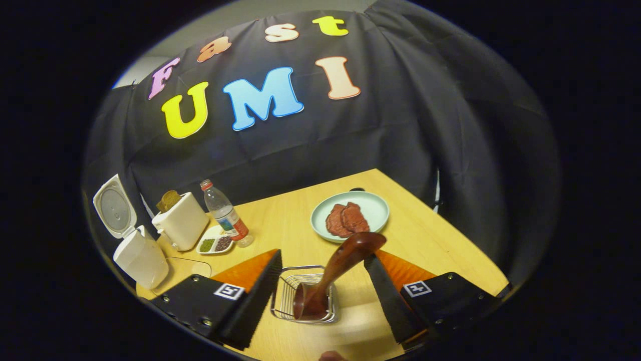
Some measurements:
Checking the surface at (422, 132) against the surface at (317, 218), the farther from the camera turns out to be the surface at (422, 132).
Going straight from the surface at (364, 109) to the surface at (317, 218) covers fifty-nine centimetres.
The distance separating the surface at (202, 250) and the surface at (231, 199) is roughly forty-one centimetres.
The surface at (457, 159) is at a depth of forty-six centimetres.
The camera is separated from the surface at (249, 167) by seventy centimetres.
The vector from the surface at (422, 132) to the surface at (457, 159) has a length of twenty-two centimetres.
